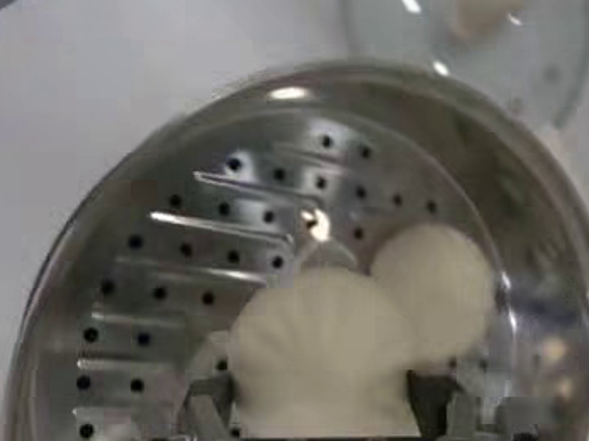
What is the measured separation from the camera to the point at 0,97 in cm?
38.4

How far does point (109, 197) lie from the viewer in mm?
245

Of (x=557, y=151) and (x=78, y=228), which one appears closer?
(x=78, y=228)

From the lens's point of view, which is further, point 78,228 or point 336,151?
point 336,151

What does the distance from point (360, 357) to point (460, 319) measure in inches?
3.11

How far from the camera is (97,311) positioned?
25.9cm

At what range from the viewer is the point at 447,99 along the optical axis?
290 mm

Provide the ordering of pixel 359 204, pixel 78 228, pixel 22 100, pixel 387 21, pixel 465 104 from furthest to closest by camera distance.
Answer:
pixel 387 21 → pixel 22 100 → pixel 359 204 → pixel 465 104 → pixel 78 228

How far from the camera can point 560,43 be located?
572 mm

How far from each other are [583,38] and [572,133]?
0.325 ft

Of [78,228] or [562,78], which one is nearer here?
[78,228]

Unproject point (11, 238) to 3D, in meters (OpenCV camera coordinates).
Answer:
(-0.195, 0.013, 0.383)

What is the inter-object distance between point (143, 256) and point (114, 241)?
0.051 feet

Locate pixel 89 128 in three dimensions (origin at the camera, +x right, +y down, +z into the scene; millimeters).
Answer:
(-147, -65, 405)

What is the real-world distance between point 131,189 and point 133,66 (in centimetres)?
18.6

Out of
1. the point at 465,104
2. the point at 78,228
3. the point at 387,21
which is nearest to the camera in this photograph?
the point at 78,228

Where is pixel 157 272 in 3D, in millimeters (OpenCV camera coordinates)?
(-67, 25, 272)

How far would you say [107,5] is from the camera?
412mm

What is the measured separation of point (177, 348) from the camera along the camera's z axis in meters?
0.275

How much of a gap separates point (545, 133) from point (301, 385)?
0.438 metres

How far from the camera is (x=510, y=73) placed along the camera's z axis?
21.48 inches

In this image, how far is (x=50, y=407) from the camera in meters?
0.246

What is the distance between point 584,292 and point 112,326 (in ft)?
0.809
